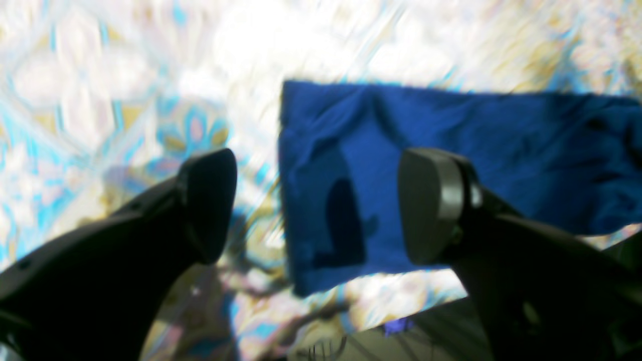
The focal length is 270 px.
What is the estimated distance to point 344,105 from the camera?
0.208m

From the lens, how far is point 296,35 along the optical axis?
0.212 m

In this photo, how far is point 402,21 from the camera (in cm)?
23.8

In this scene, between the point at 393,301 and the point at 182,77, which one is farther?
the point at 393,301

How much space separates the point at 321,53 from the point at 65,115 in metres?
0.178

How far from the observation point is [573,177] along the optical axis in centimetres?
27.3

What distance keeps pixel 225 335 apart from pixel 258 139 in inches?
5.63

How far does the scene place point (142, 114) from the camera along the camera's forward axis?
181 mm

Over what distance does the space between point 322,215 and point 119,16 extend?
0.194 metres

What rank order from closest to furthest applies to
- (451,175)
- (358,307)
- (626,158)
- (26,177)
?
(451,175)
(26,177)
(358,307)
(626,158)

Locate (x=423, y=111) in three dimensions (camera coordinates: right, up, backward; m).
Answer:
(0.080, 0.060, -0.224)

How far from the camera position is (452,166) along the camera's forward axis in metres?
0.077

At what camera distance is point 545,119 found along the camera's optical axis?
265mm

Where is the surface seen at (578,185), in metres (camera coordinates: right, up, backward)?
(0.257, -0.003, -0.274)

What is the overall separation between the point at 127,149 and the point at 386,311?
8.98 inches

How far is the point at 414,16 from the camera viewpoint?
9.51 inches

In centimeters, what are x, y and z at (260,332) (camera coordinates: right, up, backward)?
(-4.9, -11.0, -20.0)

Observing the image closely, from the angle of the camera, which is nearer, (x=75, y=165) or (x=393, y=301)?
(x=75, y=165)

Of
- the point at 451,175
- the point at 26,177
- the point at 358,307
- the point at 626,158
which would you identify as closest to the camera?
the point at 451,175

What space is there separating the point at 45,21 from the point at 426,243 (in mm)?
253

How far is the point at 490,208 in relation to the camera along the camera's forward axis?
0.235 ft

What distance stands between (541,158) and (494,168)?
60mm
